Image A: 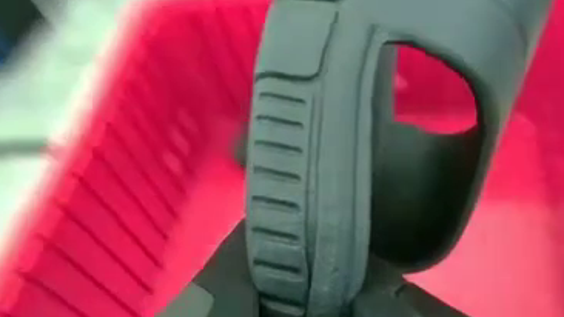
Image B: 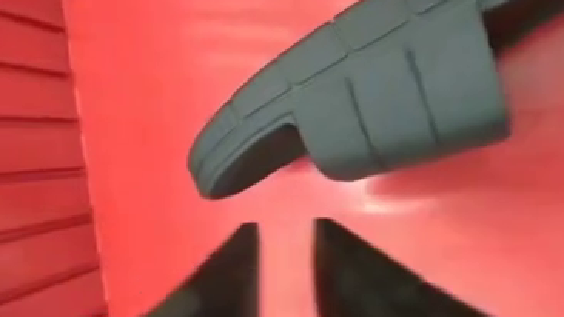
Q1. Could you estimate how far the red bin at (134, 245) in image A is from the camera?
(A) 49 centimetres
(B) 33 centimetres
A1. A

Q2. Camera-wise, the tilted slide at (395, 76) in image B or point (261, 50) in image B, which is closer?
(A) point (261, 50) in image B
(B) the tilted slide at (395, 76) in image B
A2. B

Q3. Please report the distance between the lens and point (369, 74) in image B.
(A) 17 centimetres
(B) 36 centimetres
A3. A

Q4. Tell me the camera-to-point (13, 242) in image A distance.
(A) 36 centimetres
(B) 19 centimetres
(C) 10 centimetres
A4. A

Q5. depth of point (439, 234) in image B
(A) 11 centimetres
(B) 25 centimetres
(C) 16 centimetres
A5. B

